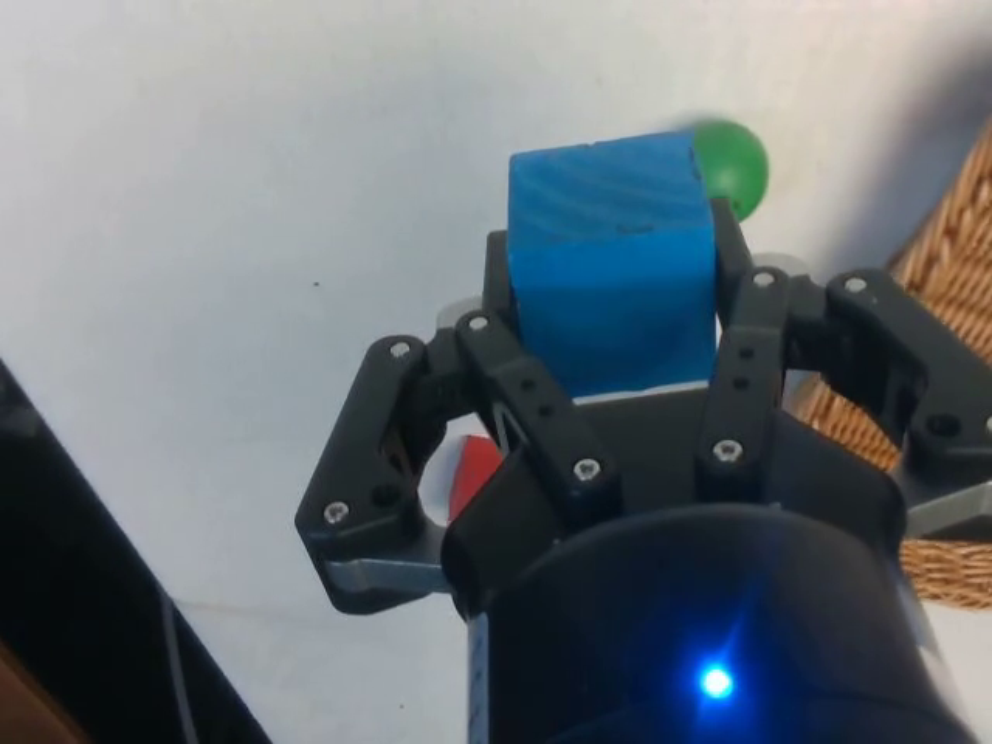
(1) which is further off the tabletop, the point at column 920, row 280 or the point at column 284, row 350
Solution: the point at column 920, row 280
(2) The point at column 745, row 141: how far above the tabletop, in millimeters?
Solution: about 26mm
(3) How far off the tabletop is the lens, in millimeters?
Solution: about 372mm
